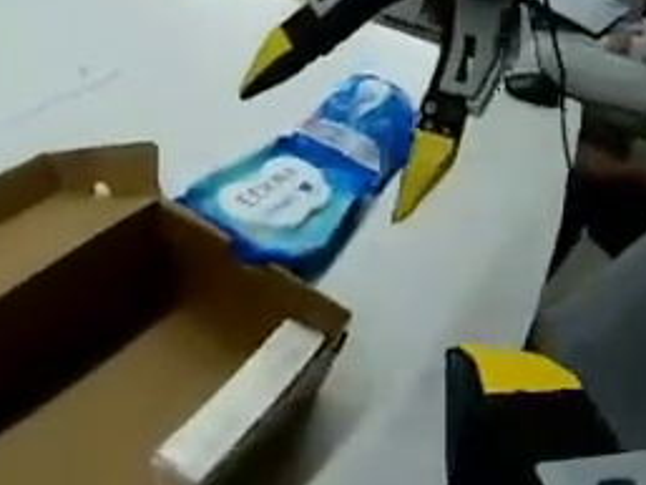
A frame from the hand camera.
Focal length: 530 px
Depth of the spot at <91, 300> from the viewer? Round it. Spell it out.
thirty-two centimetres
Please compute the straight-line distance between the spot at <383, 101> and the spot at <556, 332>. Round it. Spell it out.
thirty centimetres
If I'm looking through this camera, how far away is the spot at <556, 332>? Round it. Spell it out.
forty-two centimetres
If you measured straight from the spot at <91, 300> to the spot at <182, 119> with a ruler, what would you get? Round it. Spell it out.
thirty-one centimetres
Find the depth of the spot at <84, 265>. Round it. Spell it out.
thirty-one centimetres
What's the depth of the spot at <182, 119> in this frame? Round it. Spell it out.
fifty-seven centimetres
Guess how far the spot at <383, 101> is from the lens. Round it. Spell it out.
fifty-five centimetres
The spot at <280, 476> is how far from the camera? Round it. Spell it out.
thirty-one centimetres
